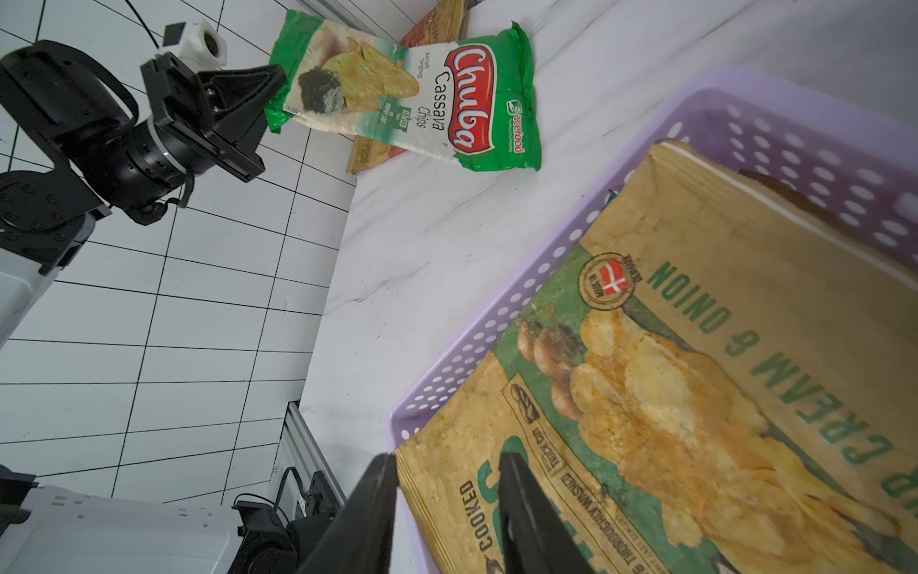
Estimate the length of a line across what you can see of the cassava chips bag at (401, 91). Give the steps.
Real size ≈ 24.5 cm
Opposite edges: (284, 84), (533, 99)
Apparent size = √((533 - 284)² + (99 - 84)²) = 249 px
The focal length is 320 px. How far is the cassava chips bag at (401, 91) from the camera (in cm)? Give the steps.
Distance from the camera = focal length × real size / apparent size = 320 × 24.5 / 249 = 31.5 cm
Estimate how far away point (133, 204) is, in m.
0.296
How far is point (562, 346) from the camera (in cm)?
18.6
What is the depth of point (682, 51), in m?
0.249
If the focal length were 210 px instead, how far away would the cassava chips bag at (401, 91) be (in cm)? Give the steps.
Distance from the camera = focal length × real size / apparent size = 210 × 24.5 / 249 = 20.7 cm
